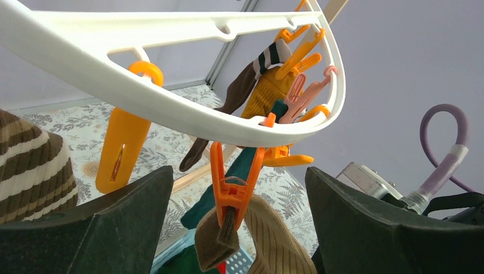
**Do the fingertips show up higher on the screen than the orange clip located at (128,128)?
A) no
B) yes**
A

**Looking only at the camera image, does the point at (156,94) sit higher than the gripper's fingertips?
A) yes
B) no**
A

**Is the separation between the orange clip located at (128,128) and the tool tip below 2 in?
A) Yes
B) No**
B

